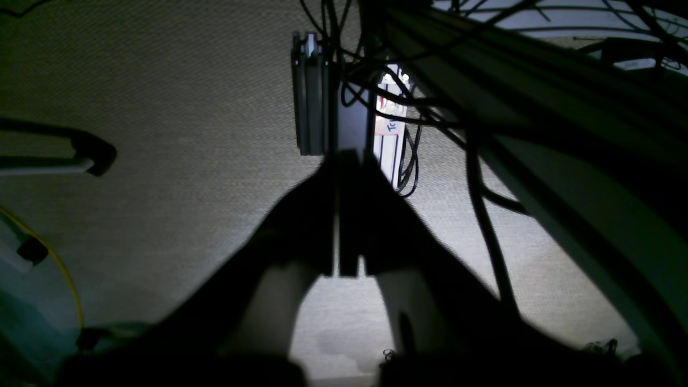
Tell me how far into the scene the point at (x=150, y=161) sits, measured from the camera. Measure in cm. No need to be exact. 68
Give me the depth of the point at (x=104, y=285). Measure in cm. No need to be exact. 91
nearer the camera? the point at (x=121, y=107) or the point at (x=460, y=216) point at (x=121, y=107)
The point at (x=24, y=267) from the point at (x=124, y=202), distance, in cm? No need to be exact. 43
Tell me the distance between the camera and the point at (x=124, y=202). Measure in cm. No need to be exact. 74
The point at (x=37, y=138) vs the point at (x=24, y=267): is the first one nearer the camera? Yes.
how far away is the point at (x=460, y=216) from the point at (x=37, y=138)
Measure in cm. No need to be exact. 103
